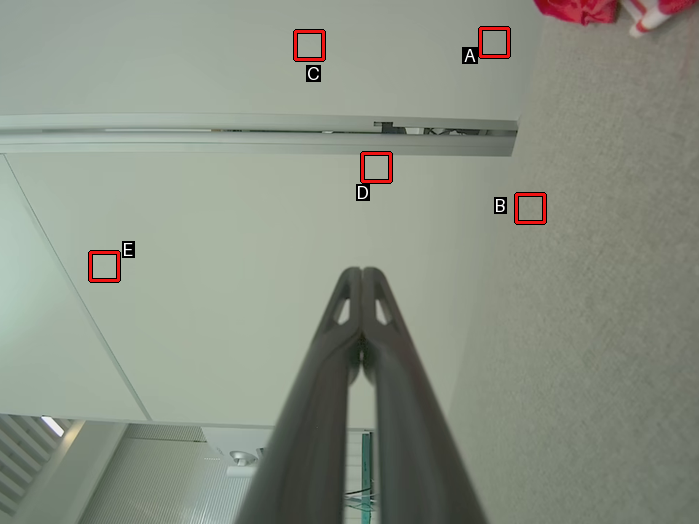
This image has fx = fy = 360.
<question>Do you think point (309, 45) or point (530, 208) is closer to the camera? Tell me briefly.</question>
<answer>Should be point (530, 208).</answer>
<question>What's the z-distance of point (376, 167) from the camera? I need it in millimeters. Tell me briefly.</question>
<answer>Point (376, 167) sits about 674 mm away.</answer>
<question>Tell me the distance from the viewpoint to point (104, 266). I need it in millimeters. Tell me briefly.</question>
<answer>Somewhere near 853 mm.</answer>
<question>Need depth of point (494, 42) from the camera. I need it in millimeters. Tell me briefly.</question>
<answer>550 mm, roughly.</answer>
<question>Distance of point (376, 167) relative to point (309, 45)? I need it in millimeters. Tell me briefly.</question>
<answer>About 229 mm apart.</answer>
